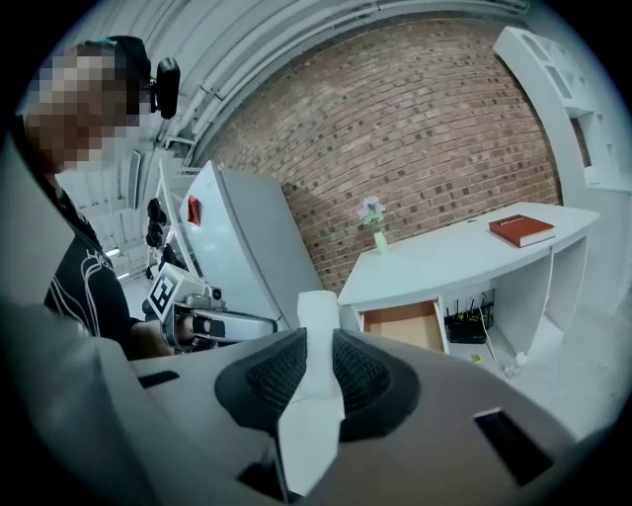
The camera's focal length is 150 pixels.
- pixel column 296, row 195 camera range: 115 centimetres.
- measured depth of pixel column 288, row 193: 116 centimetres.
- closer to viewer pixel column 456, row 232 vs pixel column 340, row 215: Pixel column 456, row 232.
